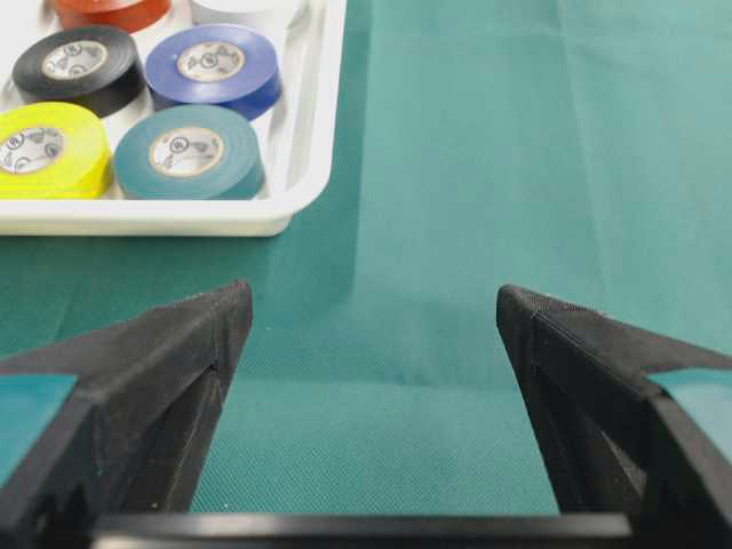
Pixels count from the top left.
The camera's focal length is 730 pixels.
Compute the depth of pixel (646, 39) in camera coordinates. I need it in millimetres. 448
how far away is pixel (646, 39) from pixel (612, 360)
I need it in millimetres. 400
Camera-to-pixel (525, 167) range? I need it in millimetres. 380
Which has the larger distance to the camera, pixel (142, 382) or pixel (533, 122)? pixel (533, 122)
